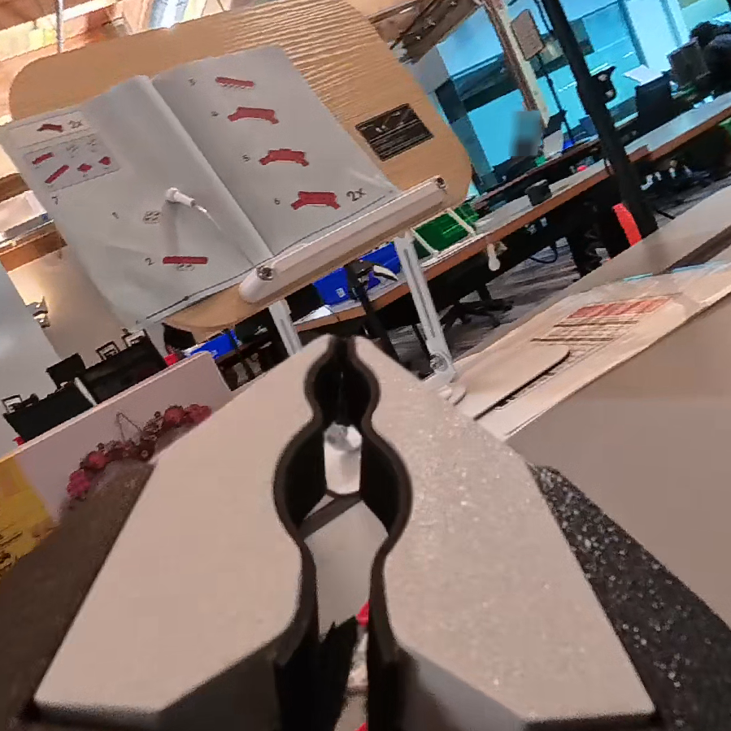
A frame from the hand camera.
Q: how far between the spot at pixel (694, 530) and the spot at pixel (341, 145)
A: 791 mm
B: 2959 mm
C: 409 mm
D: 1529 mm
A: C
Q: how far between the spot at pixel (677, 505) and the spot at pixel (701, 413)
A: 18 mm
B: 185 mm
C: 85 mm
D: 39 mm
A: C
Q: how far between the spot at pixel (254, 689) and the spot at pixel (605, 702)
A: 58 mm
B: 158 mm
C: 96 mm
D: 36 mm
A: D
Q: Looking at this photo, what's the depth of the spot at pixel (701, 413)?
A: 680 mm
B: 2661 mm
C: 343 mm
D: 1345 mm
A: C
